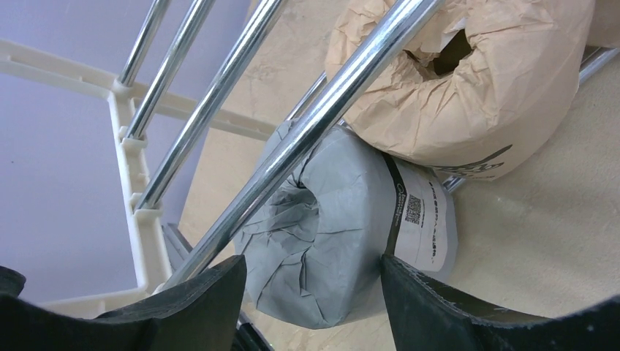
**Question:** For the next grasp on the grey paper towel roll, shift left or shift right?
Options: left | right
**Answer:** right

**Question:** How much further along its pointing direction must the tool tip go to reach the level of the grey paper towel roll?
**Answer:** 1.4 centimetres

